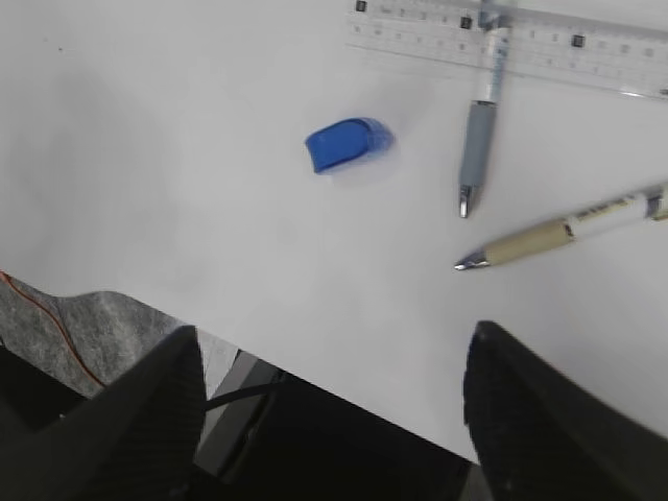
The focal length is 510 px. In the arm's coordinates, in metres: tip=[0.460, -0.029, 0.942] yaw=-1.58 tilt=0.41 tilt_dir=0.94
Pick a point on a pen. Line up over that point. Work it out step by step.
Pen: pixel (648, 204)
Going straight down, the gripper lands at: (425, 224)
Gap right in the picture ≈ 0.098 m
Gap up in the picture ≈ 0.017 m
Picture right, in the arm's axes = (cos(yaw), sin(yaw)) = (cos(-1.58), sin(-1.58)) = (-0.009, -1.000)
Picture up, in the arm's axes = (-sin(yaw), cos(yaw)) = (1.000, -0.009)
Move = gap right · picture right + gap up · picture up = 0.098 · (-0.009, -1.000) + 0.017 · (1.000, -0.009) = (0.016, -0.098) m
New position = tip + move = (0.460, -0.029) + (0.016, -0.098) = (0.476, -0.127) m
Distance to move = √(0.016² + (-0.098)²) = 0.099 m
Lined up before moving (within 0.02 m)? 0.099 ≥ 0.02, so no
